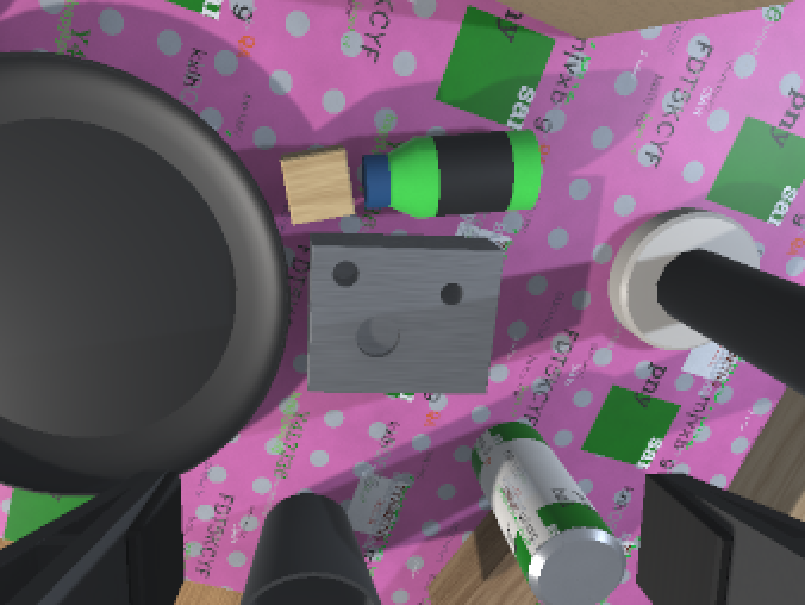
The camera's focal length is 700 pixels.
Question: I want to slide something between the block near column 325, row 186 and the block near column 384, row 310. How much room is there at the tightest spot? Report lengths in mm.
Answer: 12

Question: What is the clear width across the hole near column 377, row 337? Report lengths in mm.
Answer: 26

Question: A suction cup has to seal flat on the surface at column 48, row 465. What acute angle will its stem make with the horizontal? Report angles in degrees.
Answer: 65

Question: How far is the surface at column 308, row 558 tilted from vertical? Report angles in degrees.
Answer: 8

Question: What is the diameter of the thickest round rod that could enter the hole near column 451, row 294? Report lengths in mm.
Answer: 14

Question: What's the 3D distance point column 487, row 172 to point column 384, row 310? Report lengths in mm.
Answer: 95

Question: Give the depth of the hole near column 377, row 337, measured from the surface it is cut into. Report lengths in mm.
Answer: 6

